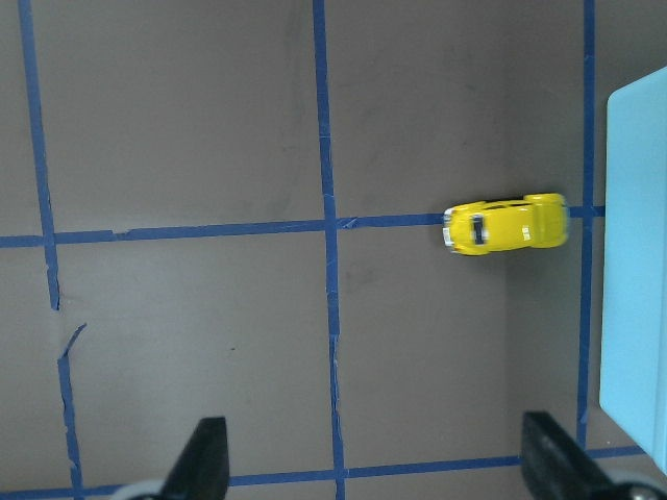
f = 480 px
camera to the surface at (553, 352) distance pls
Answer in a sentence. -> From the viewpoint of this photo, the surface at (553, 352) is 46.2 cm away.
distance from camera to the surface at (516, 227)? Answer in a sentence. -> The surface at (516, 227) is at a depth of 40.5 cm.
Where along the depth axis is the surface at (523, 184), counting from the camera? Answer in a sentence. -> Along the camera's viewing axis, the surface at (523, 184) is 44.0 cm out.
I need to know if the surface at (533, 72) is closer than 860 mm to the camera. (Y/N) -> Y
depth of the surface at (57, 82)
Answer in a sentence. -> The distance from the camera to the surface at (57, 82) is 40.4 cm.
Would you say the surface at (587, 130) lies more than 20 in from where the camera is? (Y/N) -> N
